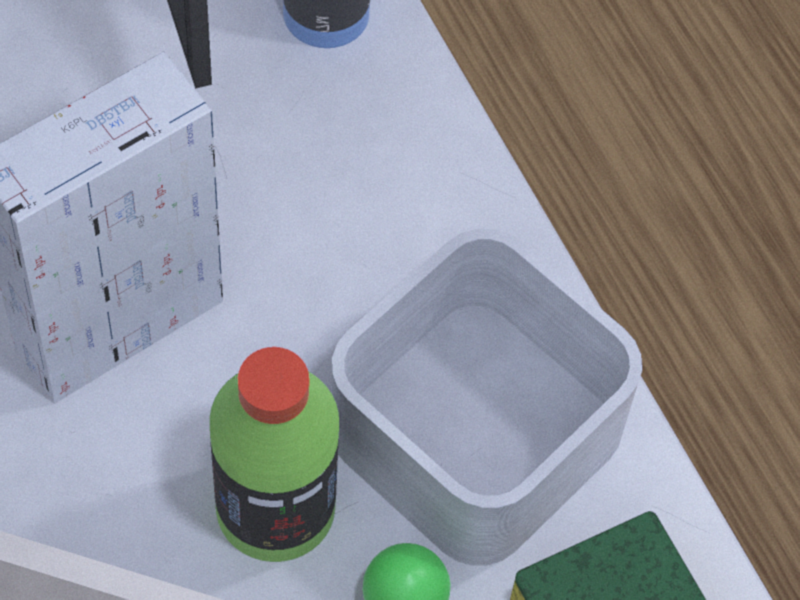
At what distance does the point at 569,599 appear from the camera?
102.3cm

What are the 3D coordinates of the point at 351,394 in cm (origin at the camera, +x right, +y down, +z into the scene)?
(-2.2, 4.3, 103.0)

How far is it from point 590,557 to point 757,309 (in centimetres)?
89.4

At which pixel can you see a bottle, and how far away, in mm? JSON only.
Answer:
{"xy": [274, 457], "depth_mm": 974}

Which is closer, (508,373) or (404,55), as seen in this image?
(508,373)

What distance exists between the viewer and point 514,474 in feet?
3.570

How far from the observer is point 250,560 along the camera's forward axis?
1.065 m

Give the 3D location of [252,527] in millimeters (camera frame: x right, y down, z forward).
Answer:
(-67, 103, 1032)

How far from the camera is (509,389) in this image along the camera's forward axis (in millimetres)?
1109

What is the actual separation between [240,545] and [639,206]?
0.940 metres

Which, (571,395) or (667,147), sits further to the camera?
(667,147)

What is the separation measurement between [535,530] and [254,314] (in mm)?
177

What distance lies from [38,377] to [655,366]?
85.8 centimetres

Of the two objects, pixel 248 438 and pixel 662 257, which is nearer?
pixel 248 438

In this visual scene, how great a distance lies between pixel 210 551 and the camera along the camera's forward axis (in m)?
1.067

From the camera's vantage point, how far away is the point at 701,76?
2.002 metres

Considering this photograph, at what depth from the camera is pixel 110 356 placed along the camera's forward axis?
1096 mm

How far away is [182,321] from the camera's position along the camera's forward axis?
111.6cm
